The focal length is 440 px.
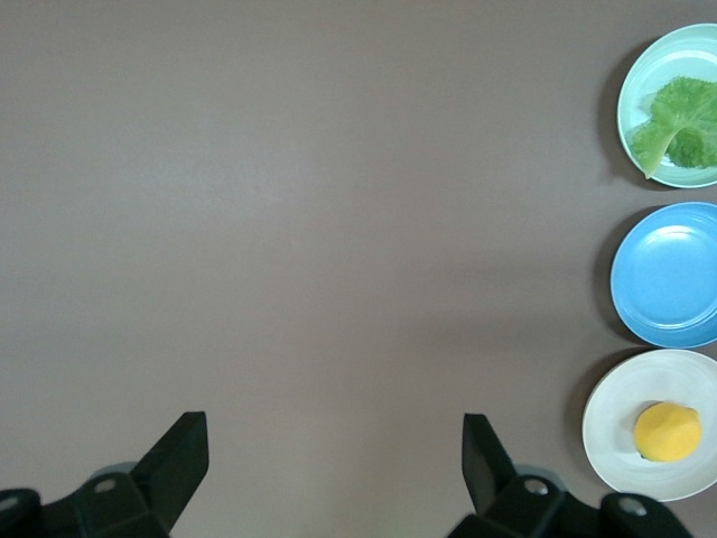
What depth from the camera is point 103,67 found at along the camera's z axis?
567 millimetres

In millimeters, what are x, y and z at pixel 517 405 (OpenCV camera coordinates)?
(223, 189, 623)

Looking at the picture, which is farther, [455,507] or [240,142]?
[455,507]

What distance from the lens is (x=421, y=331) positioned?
60.9cm

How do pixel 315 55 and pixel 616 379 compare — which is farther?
pixel 616 379

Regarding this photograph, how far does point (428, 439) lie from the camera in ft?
2.067

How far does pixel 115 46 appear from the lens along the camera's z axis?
22.20 inches

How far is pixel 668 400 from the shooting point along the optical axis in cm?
61.4

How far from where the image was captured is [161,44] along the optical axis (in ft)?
1.848

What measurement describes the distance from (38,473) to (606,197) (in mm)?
909

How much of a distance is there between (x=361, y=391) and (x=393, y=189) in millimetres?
287

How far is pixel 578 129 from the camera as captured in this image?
1.881 ft

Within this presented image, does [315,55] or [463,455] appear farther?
[315,55]

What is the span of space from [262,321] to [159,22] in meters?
0.415

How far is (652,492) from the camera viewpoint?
0.623 meters

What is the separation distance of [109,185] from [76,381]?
28.7cm

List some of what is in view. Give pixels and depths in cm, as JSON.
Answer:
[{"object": "lemon", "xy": [667, 432], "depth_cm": 57.9}, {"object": "lettuce", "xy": [678, 111], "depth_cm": 55.5}, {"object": "mint plate", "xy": [644, 79], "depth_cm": 55.5}]

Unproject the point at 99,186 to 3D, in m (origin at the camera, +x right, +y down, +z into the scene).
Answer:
(-0.359, -0.119, 0.588)
